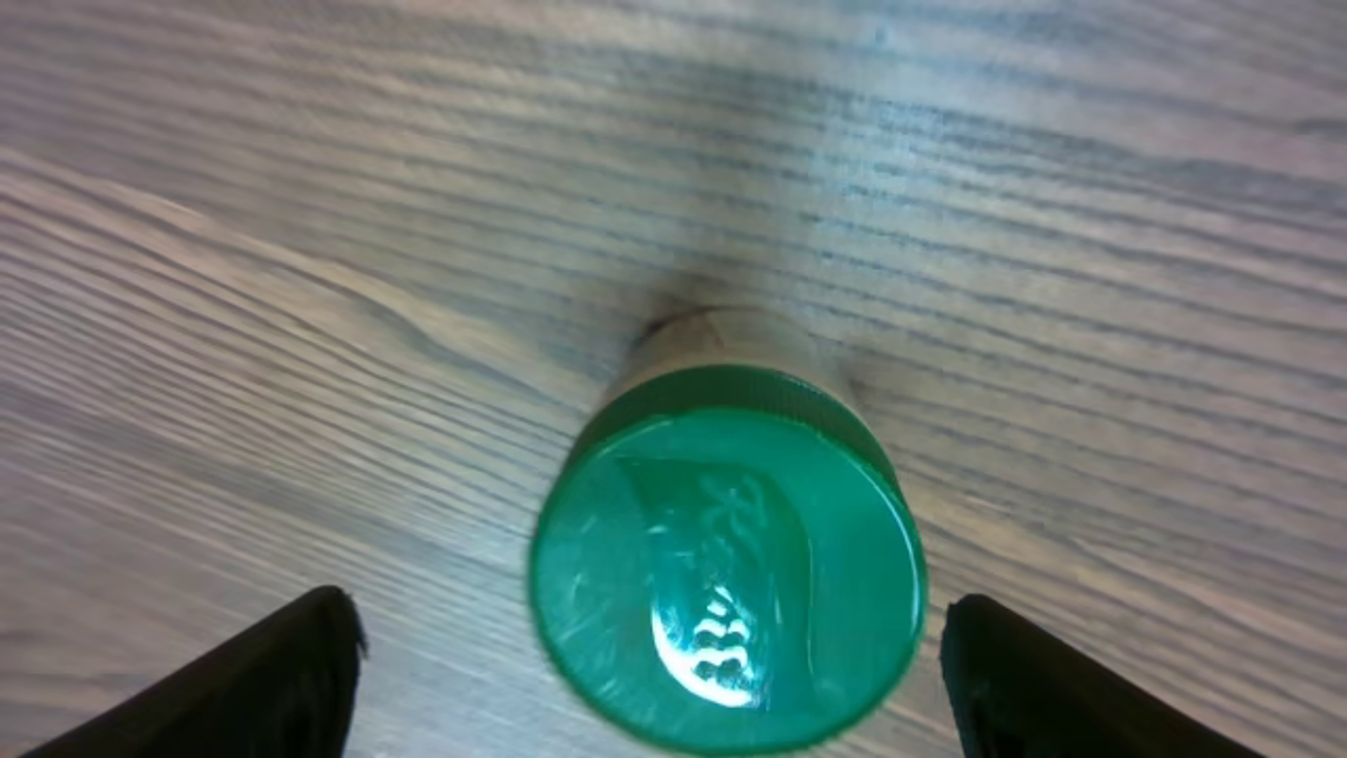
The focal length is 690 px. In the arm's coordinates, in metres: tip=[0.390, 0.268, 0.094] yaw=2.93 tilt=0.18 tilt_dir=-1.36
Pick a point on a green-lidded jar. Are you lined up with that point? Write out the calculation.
Green-lidded jar: pixel (727, 567)
Where the gripper would land: (673, 569)
Offset right in the picture ≈ 0.009 m
Offset up in the picture ≈ 0.001 m
Picture right, in the arm's axes = (cos(yaw), sin(yaw)) = (cos(2.93), sin(2.93)) = (-0.978, 0.210)
Picture up, in the arm's axes = (-sin(yaw), cos(yaw)) = (-0.210, -0.978)
Move = offset right × picture right + offset up × picture up = 0.009 × (-0.978, 0.210) + 0.001 × (-0.210, -0.978) = (-0.009, 0.001) m
New position = tip + move = (0.390, 0.268) + (-0.009, 0.001) = (0.381, 0.269) m
Distance to move = √((-0.009)² + 0.001²) = 0.009 m
Lined up (within 0.02 m)? 0.009 < 0.02, so yes
